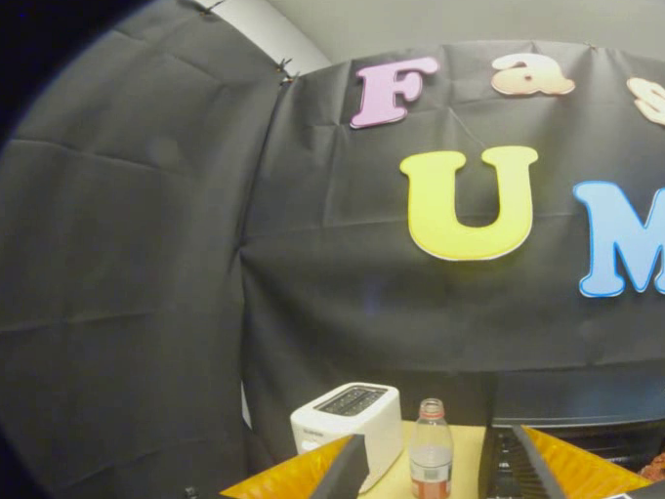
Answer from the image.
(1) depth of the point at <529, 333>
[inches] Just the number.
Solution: 22.8
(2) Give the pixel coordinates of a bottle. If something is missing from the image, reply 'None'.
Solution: <431, 454>
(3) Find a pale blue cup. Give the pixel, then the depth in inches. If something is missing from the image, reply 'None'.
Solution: None
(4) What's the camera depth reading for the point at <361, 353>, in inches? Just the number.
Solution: 30.2
